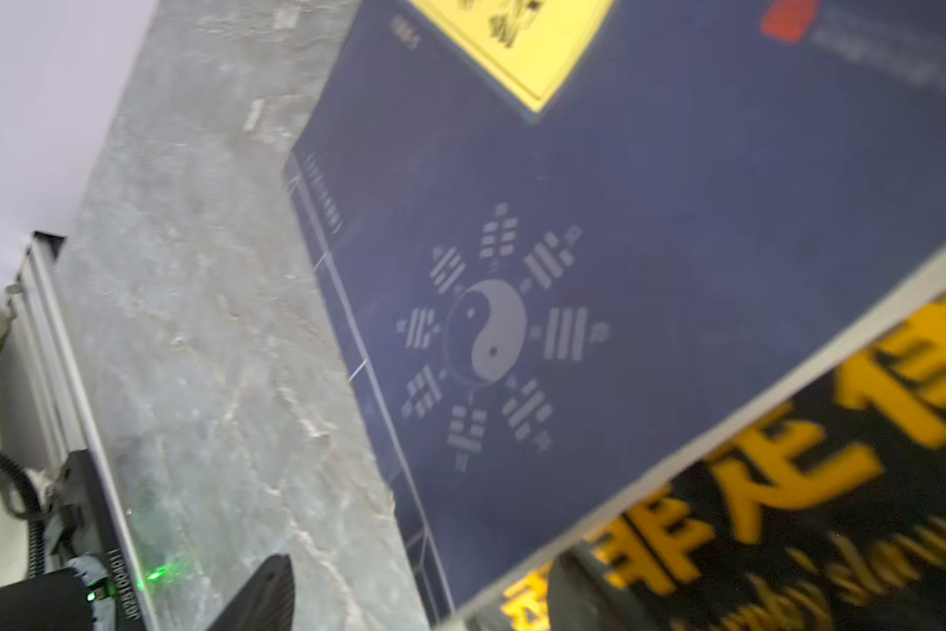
[request] What distance separates the black book located at x=856, y=493 from the camera, in cm? Format: JSON
[reply] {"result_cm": 8.4}
[request] To center the gripper on the black book located at x=856, y=493, go left or right? Format: JSON
[reply] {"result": "right"}
